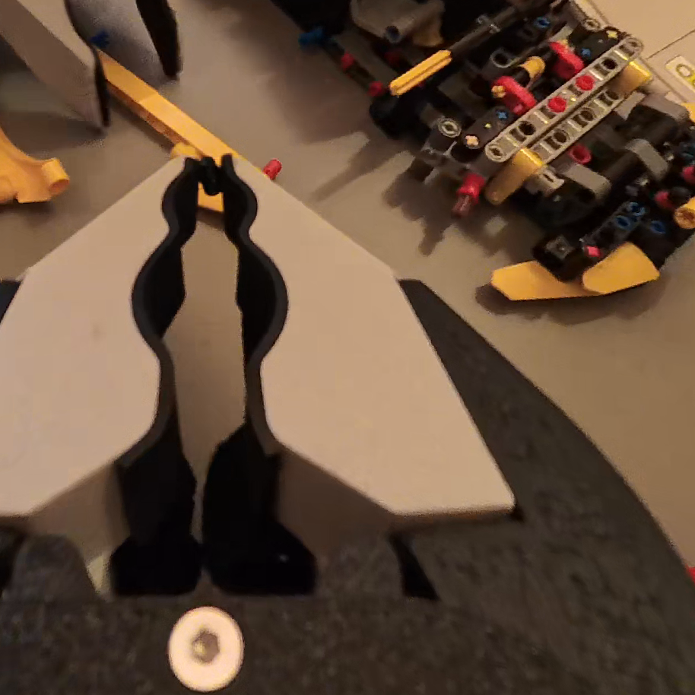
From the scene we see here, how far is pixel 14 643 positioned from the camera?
51 millimetres

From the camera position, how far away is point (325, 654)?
5.6 cm

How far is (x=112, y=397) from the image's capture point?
0.074 metres

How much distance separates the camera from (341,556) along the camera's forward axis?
65 millimetres

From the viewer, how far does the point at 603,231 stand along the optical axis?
205 mm

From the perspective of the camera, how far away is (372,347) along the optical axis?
0.287 feet

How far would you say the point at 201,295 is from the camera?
0.181 meters

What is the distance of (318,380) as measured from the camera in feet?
0.268

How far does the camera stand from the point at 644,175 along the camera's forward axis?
0.696 feet
